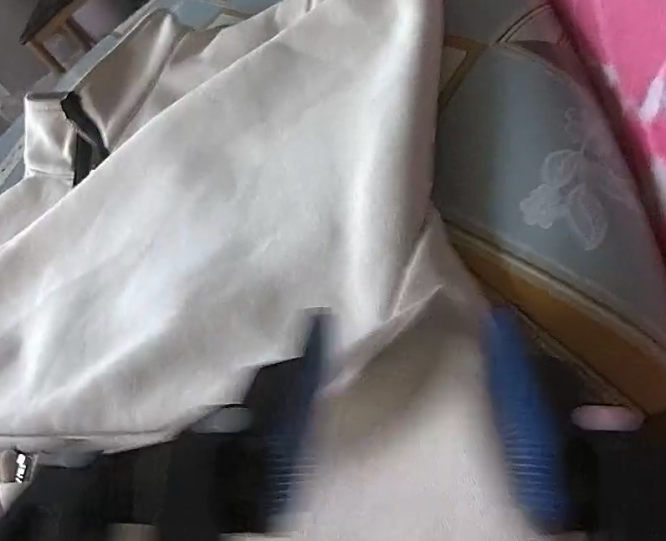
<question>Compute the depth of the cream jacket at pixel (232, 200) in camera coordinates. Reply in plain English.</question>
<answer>That's 221 mm.</answer>
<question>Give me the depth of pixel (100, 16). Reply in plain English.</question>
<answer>Maybe 1525 mm.</answer>
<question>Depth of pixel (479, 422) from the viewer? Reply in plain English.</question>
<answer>Roughly 133 mm from the viewpoint.</answer>
